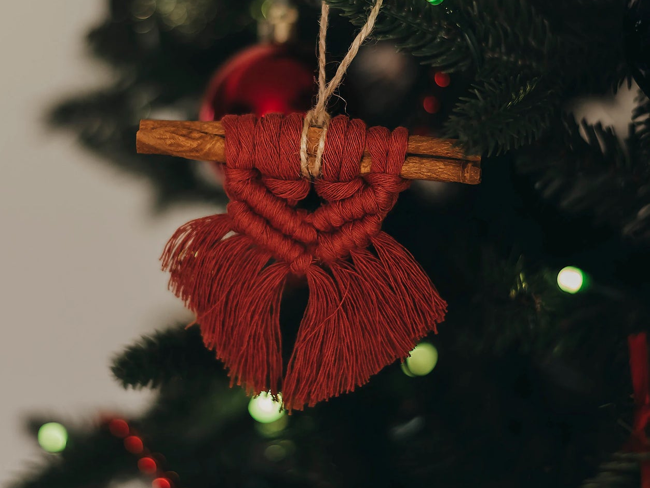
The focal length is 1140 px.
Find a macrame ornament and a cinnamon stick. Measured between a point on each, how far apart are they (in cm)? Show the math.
Macrame ornament: pixel (308, 241), depth ≈ 29.1 cm
Cinnamon stick: pixel (214, 150), depth ≈ 29.1 cm
Gap in the image plane ≈ 3.3 cm
Depth gap = 29.1 − 29.1 = 0.0 cm
Distance = √(gap in the image plane² + depth gap²) = √(3.3² + 0.0²) = 3.3 cm
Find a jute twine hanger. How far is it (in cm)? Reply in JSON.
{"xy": [357, 42], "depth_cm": 27.7}
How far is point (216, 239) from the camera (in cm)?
29.9
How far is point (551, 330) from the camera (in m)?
0.312
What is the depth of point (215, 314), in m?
0.298
